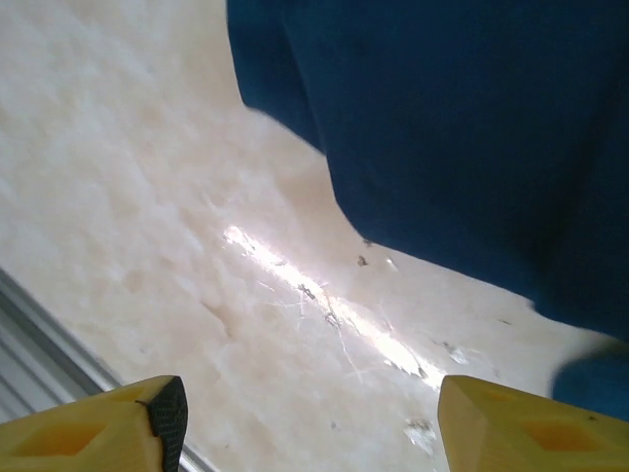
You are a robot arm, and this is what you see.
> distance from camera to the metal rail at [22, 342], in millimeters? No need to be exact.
282 mm.
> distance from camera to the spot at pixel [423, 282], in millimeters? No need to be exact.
165 mm.
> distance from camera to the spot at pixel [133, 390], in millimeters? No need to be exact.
82 mm.
